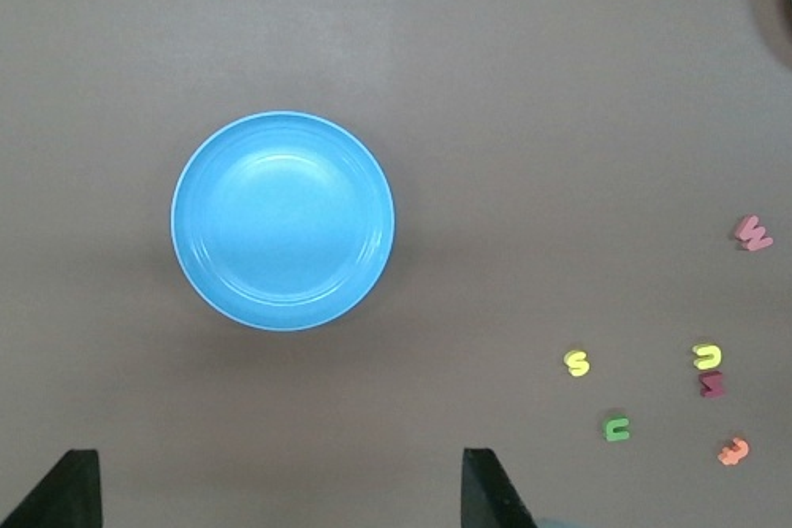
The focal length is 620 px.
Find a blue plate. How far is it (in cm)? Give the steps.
Pixel: (282, 221)
Endpoints: (170, 221), (395, 221)
Span in the image = 395 - 170 = 225 px
True span: about 20.0 cm
Distance from the camera = focal length * true span / span in the image = 620 * 20.0 / 225 = 55.1 cm
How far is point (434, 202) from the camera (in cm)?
57.6
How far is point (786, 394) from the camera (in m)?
0.627
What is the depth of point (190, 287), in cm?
57.9
